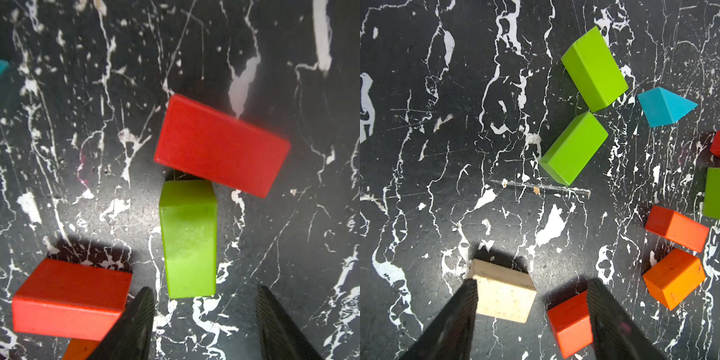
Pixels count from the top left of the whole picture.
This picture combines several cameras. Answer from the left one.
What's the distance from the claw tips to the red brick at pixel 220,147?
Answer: 65 mm
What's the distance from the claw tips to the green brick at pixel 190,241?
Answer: 26 mm
